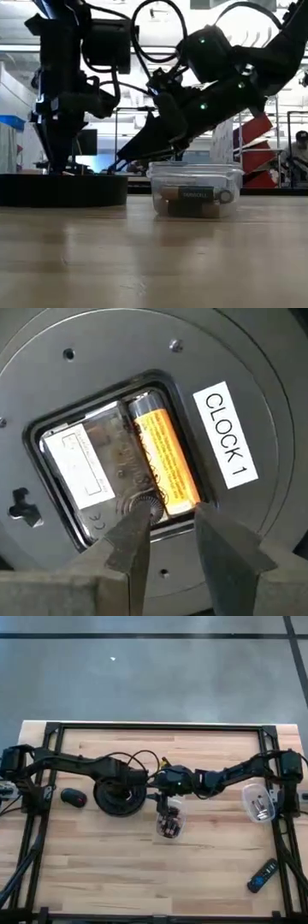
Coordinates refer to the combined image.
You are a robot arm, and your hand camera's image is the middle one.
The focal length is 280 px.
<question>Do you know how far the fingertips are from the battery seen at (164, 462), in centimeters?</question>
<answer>2.1 cm.</answer>
